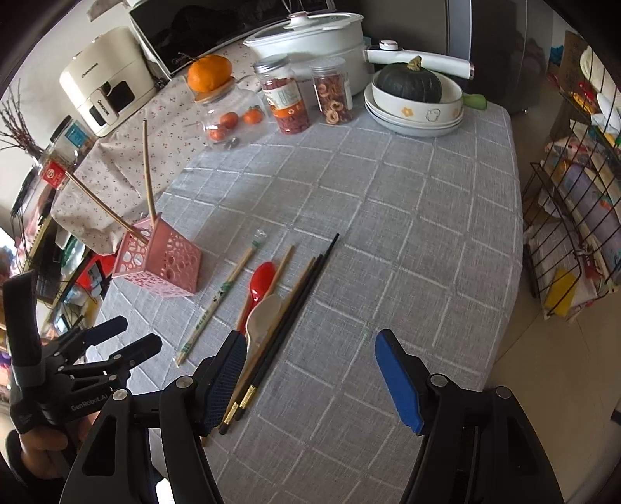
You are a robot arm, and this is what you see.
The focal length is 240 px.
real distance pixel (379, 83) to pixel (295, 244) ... 27.7 cm.
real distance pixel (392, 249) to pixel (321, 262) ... 8.3 cm.
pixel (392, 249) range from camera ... 26.0 cm.
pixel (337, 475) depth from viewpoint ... 18.3 cm.
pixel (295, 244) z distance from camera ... 29.2 cm.
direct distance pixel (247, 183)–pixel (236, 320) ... 21.3 cm.
